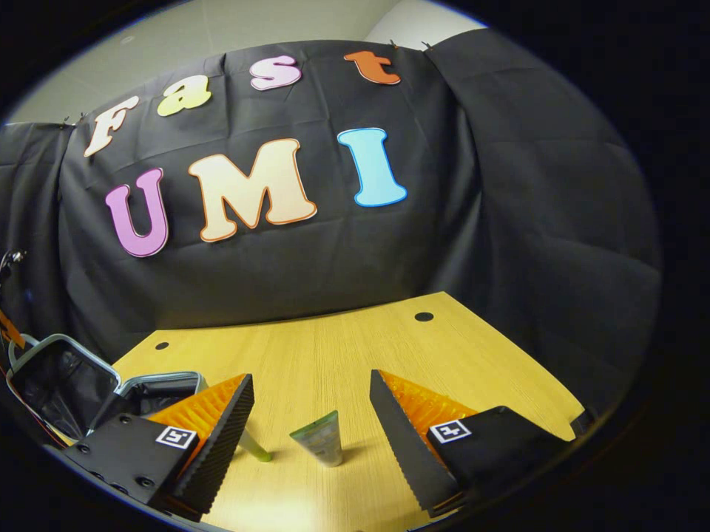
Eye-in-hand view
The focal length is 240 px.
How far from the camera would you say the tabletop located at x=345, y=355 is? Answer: 53.9 cm
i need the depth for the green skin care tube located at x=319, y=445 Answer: 19.1 cm
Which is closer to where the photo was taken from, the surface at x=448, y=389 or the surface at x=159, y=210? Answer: the surface at x=448, y=389
